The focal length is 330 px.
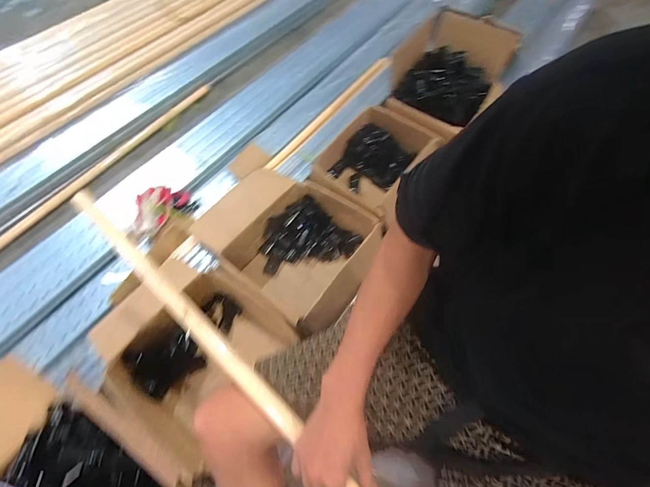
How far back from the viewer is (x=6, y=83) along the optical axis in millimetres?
1181

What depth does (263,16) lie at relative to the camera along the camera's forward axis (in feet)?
4.858

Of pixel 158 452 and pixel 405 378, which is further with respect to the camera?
pixel 158 452

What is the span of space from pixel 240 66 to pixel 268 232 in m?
0.949

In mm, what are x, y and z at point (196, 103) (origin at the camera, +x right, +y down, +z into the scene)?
(-520, -568, 1322)

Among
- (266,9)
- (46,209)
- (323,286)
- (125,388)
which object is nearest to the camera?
(125,388)

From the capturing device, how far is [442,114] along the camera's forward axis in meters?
1.048

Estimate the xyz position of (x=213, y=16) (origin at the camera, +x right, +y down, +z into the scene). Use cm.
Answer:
(-48.6, -99.4, 143.2)

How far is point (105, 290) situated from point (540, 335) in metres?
0.982

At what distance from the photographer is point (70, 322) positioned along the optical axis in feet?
2.743

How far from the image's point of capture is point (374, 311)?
0.413 meters

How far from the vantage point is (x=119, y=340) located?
730 millimetres

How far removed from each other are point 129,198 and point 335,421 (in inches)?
46.72

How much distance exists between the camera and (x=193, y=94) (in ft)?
4.302

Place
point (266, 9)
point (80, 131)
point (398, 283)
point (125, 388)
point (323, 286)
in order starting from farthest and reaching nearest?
point (266, 9), point (80, 131), point (323, 286), point (125, 388), point (398, 283)

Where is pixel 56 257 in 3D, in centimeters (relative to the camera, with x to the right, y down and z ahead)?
(-72.6, 3.6, 88.3)

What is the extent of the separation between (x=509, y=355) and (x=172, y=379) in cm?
70.4

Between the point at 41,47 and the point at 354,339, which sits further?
the point at 41,47

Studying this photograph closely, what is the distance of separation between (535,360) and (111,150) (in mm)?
1383

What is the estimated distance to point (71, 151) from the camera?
1239 mm

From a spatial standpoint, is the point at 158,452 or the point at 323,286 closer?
the point at 158,452

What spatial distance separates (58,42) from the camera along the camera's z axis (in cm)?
134.4

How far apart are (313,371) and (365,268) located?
1.230 ft
